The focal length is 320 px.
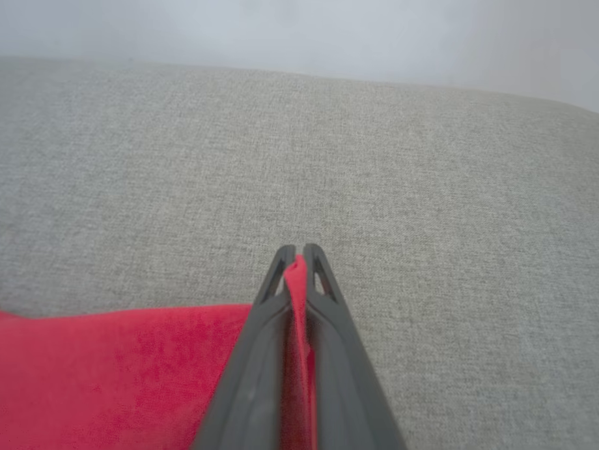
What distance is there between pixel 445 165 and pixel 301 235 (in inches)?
4.05

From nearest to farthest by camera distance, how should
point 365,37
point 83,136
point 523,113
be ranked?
point 83,136 → point 523,113 → point 365,37

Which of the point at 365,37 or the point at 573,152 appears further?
the point at 365,37

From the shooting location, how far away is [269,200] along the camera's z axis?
6.50 inches

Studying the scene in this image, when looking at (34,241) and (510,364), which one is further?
(34,241)

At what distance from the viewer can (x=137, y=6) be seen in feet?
1.221

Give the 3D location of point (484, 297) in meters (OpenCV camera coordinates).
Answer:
(0.083, 0.032, 0.139)

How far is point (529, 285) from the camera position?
144 millimetres

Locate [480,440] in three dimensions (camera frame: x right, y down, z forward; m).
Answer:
(0.065, 0.077, 0.106)

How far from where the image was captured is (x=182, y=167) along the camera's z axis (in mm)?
178

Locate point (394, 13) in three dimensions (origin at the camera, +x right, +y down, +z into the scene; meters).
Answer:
(0.104, -0.230, 0.355)

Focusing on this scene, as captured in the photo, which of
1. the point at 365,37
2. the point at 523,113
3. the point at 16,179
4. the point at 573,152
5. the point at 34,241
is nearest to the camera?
the point at 34,241

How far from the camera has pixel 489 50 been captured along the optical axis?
37.2cm

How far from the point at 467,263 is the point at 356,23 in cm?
32.7

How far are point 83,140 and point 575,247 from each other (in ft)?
0.912

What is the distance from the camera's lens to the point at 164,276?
0.450ft

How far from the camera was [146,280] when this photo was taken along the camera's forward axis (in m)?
0.135

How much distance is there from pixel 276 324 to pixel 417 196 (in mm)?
127

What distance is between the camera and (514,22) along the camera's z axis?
1.140 ft

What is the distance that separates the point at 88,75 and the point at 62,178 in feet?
0.365

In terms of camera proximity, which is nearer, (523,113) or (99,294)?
(99,294)

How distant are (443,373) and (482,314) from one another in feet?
0.111

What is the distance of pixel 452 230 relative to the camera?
6.30 inches
